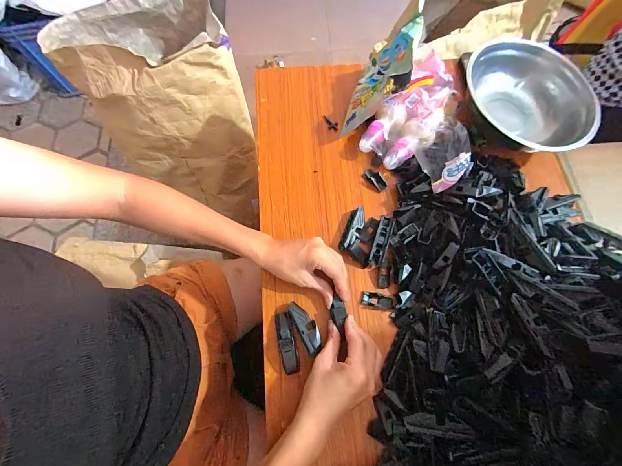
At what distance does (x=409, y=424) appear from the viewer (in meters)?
0.314

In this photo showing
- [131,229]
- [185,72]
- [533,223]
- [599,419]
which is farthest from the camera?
[131,229]

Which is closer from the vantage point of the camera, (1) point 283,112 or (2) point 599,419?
(2) point 599,419

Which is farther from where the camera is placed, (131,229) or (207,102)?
(131,229)

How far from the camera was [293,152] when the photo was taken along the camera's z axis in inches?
18.83

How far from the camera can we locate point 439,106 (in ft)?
1.461

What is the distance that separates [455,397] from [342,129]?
401 millimetres

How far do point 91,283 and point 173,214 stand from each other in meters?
0.111

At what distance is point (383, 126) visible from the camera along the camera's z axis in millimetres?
441

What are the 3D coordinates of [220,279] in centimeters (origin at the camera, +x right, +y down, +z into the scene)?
(-18.3, 9.5, 58.3)

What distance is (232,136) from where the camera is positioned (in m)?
0.715

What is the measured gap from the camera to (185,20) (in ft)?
2.301

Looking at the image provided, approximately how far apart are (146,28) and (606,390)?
105.2cm

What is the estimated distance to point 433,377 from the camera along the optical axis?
330 millimetres

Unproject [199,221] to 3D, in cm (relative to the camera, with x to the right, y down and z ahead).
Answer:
(-13.9, -1.4, 36.1)

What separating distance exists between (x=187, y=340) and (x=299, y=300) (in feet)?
0.618

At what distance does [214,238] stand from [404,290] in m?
0.259

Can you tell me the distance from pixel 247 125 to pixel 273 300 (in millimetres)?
512

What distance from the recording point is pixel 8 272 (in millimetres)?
207

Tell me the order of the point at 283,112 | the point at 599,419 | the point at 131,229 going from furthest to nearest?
1. the point at 131,229
2. the point at 283,112
3. the point at 599,419

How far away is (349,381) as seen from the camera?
0.983 feet

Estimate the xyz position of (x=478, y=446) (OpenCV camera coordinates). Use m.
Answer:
(0.173, 0.220, 0.298)

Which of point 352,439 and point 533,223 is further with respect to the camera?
point 533,223
